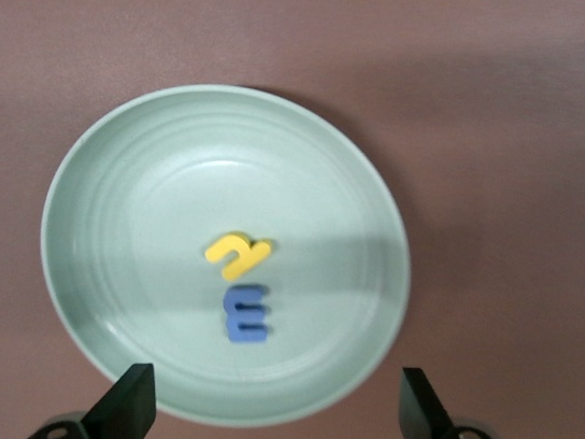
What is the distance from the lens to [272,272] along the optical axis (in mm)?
247

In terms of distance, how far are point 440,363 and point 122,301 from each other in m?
0.20

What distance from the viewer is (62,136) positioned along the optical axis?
237 millimetres

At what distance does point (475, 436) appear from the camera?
0.10 metres

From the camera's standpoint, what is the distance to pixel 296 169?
22.6 centimetres

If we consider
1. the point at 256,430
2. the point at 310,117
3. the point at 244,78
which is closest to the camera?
the point at 310,117

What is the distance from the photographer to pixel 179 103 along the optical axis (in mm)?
210

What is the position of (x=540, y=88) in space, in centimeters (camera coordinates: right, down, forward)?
(12.7, -6.7, 21.0)

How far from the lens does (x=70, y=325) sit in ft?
0.80

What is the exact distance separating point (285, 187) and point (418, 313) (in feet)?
0.37

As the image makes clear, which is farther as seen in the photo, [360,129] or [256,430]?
[256,430]

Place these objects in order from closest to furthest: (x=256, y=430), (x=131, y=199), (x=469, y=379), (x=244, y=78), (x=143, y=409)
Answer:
(x=143, y=409) < (x=244, y=78) < (x=131, y=199) < (x=469, y=379) < (x=256, y=430)

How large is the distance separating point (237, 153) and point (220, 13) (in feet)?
0.23

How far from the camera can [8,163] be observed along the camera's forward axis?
0.803 feet

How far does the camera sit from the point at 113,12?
8.50 inches

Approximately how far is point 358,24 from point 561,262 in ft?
0.58

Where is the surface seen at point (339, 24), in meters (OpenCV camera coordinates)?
(0.023, -0.097, 0.209)

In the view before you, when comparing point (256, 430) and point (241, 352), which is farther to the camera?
point (256, 430)

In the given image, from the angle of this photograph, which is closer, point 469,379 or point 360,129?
point 360,129

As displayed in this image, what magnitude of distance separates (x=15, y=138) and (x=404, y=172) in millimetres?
220

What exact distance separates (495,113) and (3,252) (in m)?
0.30

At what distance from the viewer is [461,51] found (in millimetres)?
208

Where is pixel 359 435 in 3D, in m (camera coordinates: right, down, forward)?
(0.047, 0.151, 0.284)
